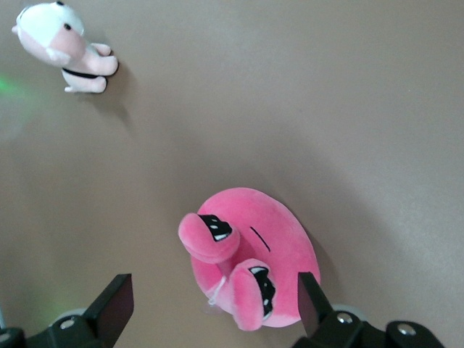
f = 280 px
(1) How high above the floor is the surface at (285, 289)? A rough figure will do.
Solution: 13 centimetres
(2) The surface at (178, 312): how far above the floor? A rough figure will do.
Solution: 0 centimetres
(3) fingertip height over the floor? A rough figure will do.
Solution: 27 centimetres
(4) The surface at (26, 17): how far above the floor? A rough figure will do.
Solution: 17 centimetres
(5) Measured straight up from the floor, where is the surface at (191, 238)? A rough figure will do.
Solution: 20 centimetres
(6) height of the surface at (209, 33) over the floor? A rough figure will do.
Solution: 0 centimetres
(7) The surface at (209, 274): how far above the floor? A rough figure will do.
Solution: 15 centimetres
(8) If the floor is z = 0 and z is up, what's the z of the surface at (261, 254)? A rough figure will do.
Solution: 14 centimetres
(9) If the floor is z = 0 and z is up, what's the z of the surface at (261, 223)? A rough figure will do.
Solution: 12 centimetres
